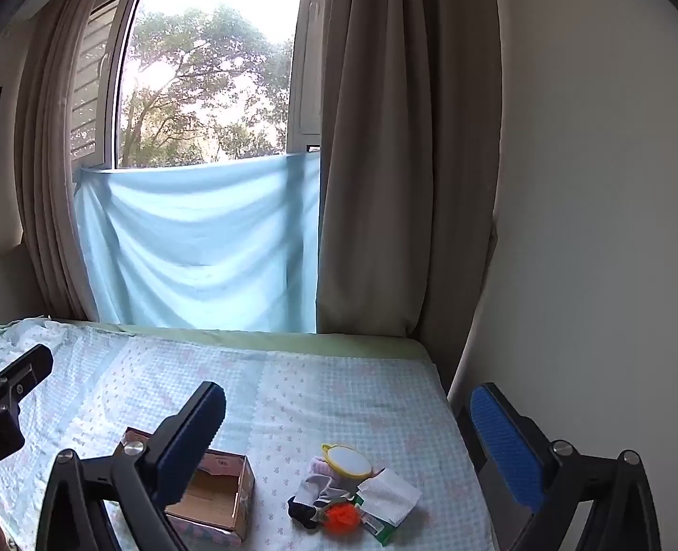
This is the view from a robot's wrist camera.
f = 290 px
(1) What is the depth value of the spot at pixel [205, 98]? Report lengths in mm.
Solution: ~945mm
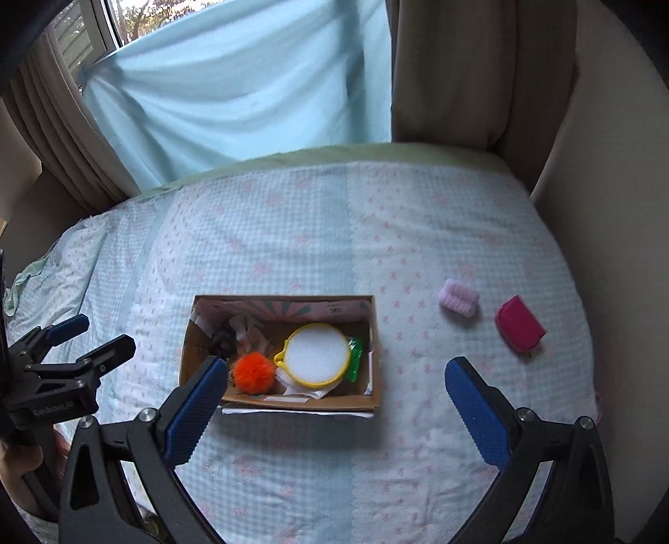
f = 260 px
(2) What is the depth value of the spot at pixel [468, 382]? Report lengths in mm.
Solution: ~91mm
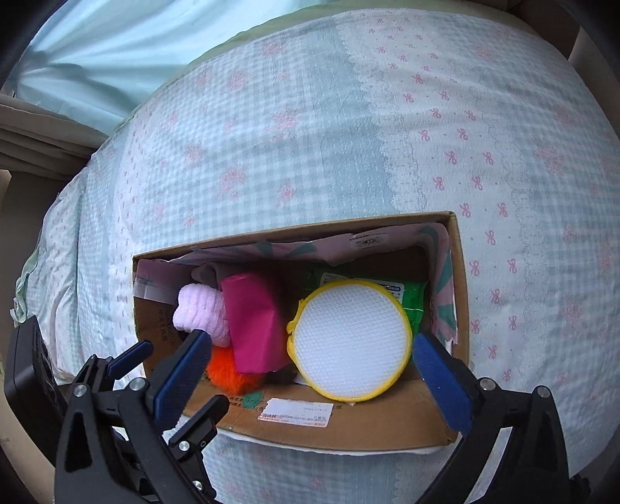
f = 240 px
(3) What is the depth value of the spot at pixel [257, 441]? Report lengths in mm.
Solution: ~162mm
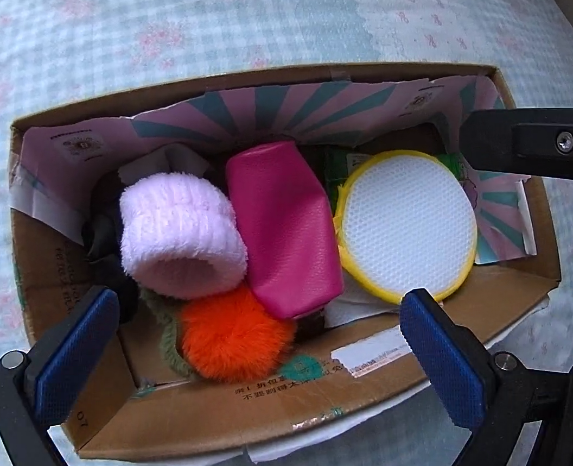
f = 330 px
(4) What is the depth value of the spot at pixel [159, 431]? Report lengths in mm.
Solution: ~139mm
